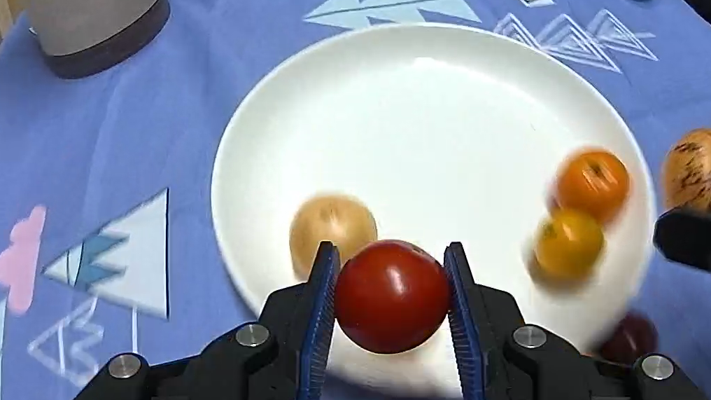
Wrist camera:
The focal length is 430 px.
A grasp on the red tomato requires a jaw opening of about 3cm.
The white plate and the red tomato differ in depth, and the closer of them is the red tomato.
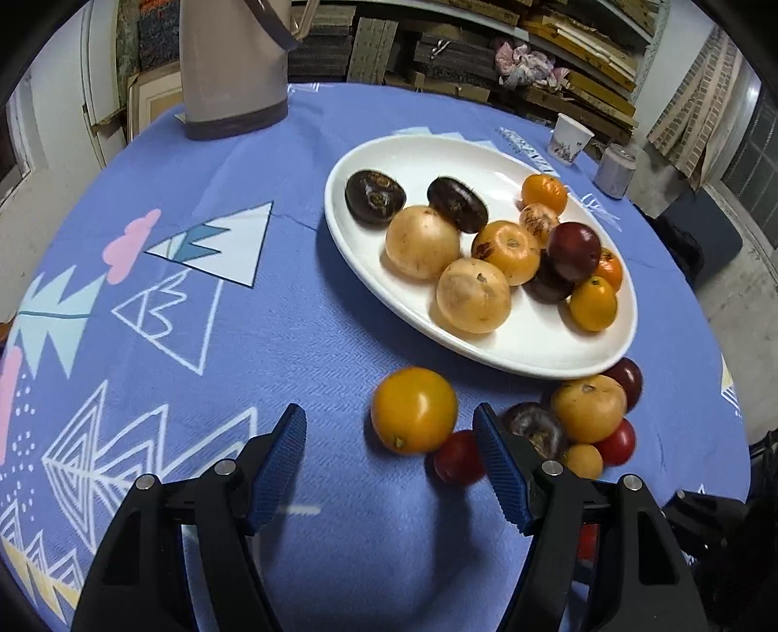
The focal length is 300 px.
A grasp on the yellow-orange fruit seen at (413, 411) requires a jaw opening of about 4cm.
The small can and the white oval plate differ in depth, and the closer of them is the white oval plate.
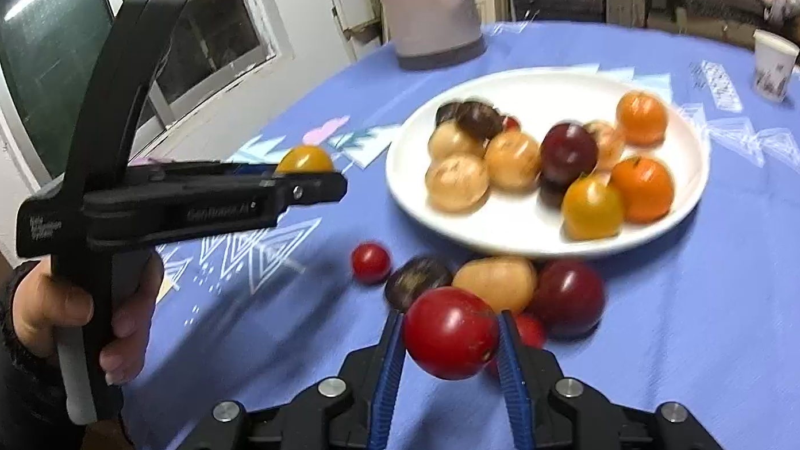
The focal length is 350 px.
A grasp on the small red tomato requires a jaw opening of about 3cm.
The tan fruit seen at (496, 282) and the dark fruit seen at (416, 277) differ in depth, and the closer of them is the tan fruit.
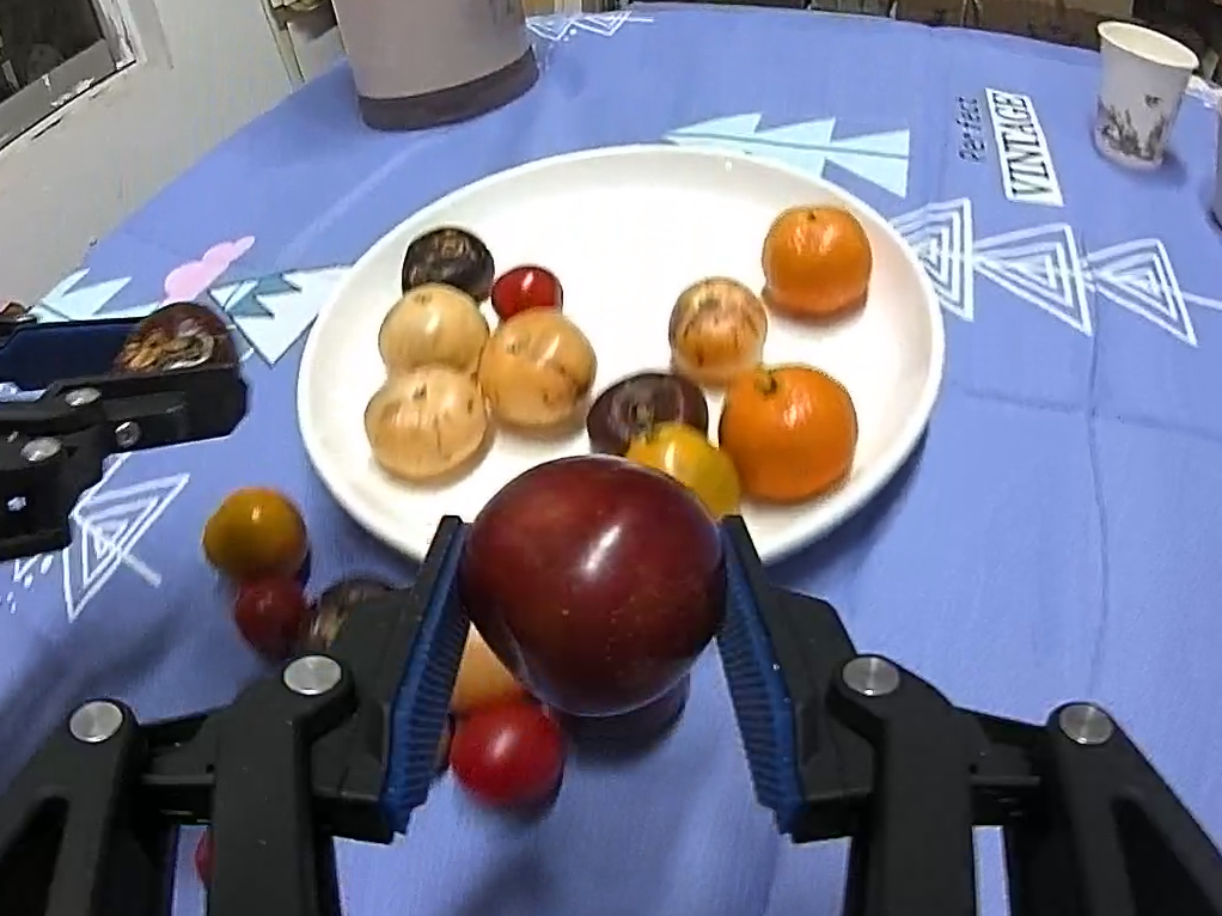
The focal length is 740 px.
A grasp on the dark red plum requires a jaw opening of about 4cm.
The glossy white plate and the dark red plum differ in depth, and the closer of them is the dark red plum.
